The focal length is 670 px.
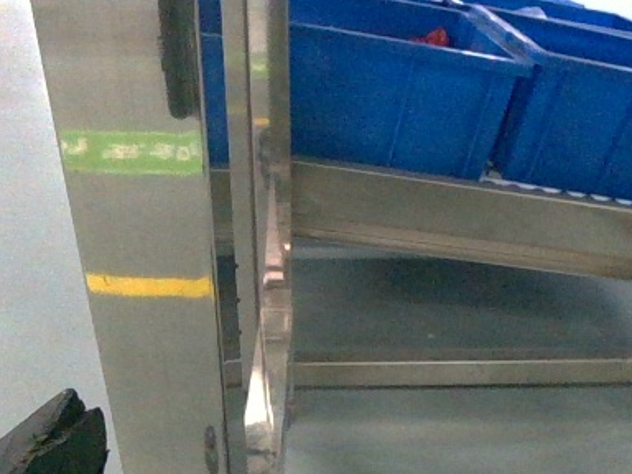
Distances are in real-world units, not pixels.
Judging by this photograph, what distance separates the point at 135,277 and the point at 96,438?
7.5 cm

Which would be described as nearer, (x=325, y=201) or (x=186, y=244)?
(x=186, y=244)

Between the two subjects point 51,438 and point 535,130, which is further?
point 535,130

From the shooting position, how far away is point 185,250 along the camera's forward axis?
0.584 ft

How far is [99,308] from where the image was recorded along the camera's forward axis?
17.7cm

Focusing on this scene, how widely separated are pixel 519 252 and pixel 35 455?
33.78 inches

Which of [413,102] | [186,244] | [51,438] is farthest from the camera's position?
[413,102]

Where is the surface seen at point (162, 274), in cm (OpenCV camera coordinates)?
(-4.1, 1.0, 17.6)

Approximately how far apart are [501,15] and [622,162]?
362 mm

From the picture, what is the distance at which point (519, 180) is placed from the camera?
89.0 cm

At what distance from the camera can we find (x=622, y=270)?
2.978 feet

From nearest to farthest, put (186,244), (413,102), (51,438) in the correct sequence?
(51,438) < (186,244) < (413,102)

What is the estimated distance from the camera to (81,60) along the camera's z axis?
0.151 metres

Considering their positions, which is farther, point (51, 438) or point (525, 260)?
point (525, 260)

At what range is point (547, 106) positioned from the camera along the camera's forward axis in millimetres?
838

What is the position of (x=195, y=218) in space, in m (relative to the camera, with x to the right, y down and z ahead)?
(-0.033, -0.005, 0.179)

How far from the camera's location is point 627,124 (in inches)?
33.85

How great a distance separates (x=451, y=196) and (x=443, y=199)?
11mm

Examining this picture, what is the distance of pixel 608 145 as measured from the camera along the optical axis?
87.3 centimetres

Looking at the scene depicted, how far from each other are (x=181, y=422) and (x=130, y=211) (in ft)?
0.247

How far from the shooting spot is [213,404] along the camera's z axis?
20.9 cm

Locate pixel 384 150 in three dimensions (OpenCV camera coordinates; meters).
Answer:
(0.086, -0.111, 0.857)

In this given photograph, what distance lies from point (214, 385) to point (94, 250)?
0.202 ft
